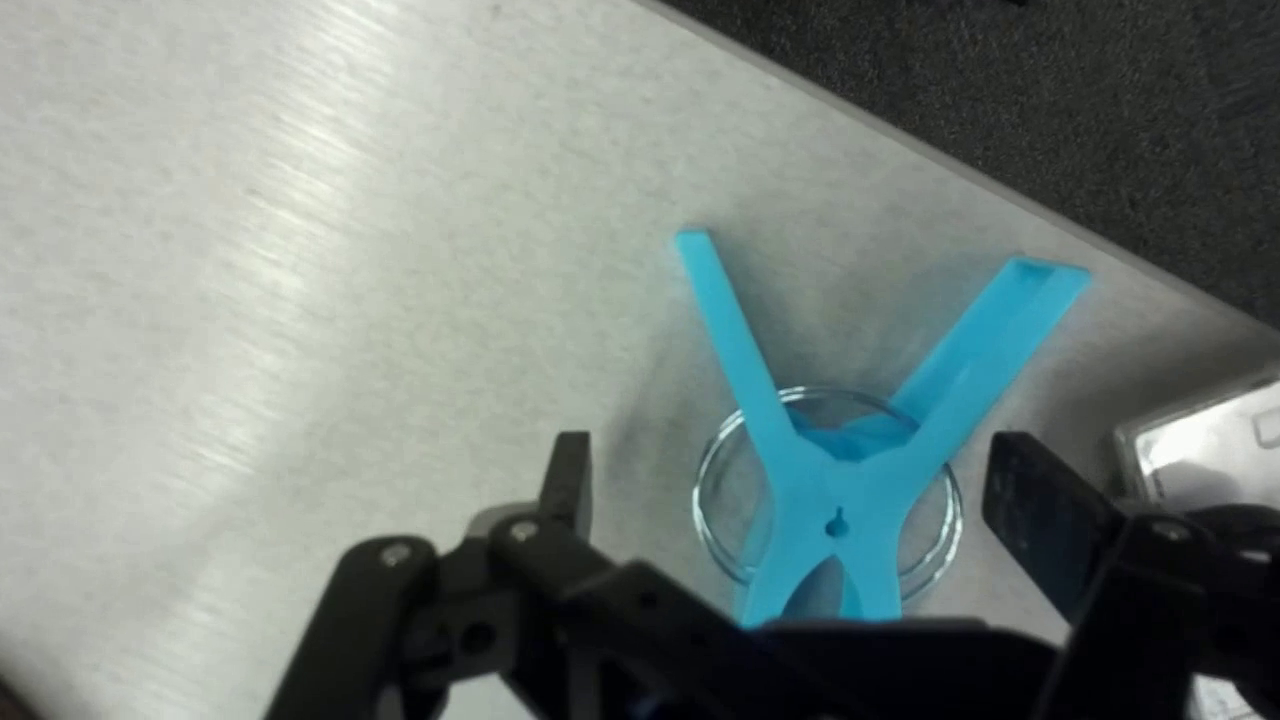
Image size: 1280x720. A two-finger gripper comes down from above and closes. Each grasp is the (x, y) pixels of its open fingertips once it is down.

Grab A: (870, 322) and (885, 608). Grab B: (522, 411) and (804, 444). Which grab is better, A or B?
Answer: A

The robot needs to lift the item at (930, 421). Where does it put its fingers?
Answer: [[678, 390], [973, 443]]

